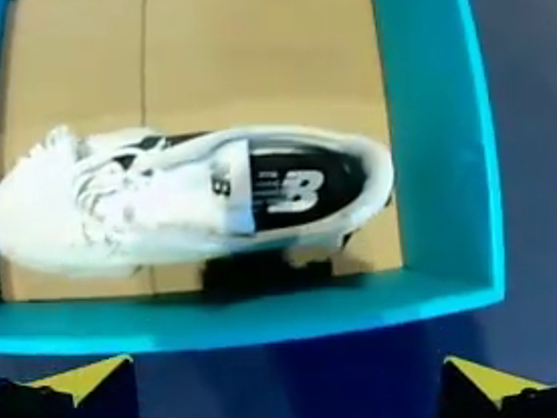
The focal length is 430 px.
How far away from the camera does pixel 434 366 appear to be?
36.1 centimetres

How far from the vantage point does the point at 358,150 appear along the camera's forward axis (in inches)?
9.51

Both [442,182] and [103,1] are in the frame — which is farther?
[103,1]

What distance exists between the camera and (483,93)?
0.747 ft

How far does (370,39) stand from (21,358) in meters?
0.429

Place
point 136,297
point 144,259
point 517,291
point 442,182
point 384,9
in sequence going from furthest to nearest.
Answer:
1. point 517,291
2. point 384,9
3. point 136,297
4. point 442,182
5. point 144,259

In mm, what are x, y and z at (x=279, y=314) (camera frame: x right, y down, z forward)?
(0, 59, 234)

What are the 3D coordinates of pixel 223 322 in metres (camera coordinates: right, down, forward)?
(-0.030, 0.062, 0.225)

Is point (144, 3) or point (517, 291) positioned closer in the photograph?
point (144, 3)

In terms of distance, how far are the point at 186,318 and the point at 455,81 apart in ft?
0.726

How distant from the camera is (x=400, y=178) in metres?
0.350

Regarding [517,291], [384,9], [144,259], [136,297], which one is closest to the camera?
[144,259]

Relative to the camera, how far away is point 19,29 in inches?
12.51

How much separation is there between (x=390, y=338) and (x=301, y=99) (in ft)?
0.727

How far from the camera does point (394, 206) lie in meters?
0.360

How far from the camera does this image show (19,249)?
0.850ft

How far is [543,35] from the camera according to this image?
39.8cm

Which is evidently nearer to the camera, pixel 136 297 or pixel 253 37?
pixel 136 297

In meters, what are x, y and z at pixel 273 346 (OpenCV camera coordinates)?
(-0.005, 0.115, 0.343)

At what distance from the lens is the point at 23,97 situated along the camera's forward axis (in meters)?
0.318

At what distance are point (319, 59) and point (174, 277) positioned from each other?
0.726ft

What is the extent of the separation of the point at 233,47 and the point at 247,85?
0.123 ft

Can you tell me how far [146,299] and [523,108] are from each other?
0.407 m
